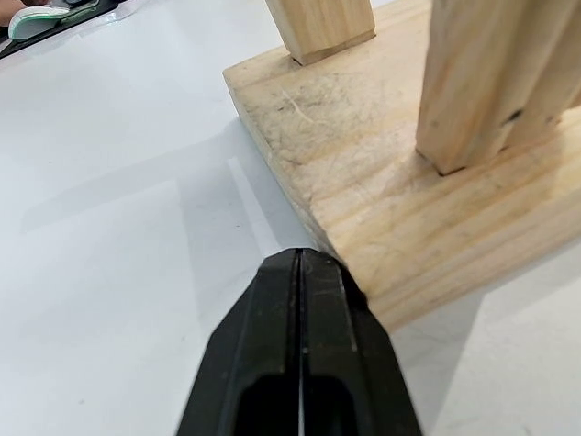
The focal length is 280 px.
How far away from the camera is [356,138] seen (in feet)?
0.332

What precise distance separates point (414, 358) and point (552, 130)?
0.080 meters

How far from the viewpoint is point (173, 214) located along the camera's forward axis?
0.142 meters

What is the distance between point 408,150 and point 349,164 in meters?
0.020

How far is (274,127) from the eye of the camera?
0.117 m

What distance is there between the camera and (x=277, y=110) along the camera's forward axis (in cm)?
12.5

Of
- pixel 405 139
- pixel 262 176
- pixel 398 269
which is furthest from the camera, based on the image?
pixel 262 176

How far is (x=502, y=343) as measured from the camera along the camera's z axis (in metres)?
0.079

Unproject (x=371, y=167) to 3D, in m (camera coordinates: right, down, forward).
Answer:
(0.026, -0.016, 0.091)

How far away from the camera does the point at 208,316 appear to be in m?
0.104

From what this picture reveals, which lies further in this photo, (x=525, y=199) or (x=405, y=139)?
(x=405, y=139)

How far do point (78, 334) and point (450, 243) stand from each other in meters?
0.137

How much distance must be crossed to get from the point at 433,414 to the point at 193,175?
15.1 cm

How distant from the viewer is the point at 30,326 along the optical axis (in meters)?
0.118

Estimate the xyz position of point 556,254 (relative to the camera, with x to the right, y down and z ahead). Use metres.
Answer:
(0.089, 0.012, 0.090)

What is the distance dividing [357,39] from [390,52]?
0.021 meters

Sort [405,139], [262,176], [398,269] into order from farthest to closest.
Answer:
[262,176]
[405,139]
[398,269]

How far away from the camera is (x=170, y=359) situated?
3.80 inches

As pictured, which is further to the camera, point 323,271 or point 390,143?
point 390,143

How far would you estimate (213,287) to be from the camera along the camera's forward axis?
4.40 inches

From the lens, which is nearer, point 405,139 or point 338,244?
point 338,244

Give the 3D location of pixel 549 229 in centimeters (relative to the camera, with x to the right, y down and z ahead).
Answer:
(7.6, 0.4, 8.0)
